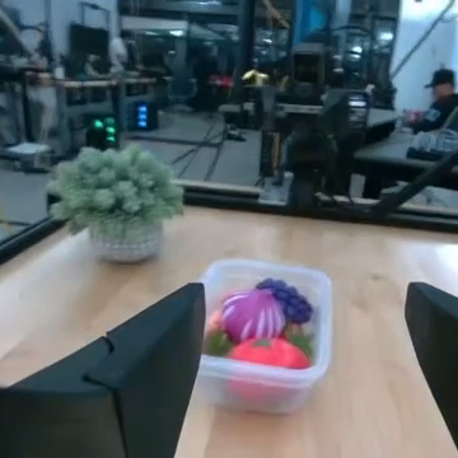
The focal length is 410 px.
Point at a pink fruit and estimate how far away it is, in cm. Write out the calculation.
Position in the image: (252, 312)
Endpoints: (223, 318), (281, 312)
Apparent size = √((281 - 223)² + (318 - 312)²) = 58 px
True size ≈ 5.0 cm
Depth = focal length · true size / apparent size = 410 · 5.0 / 58 = 35.3 cm
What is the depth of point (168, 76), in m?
4.20
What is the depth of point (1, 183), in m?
3.14
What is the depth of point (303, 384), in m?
0.28
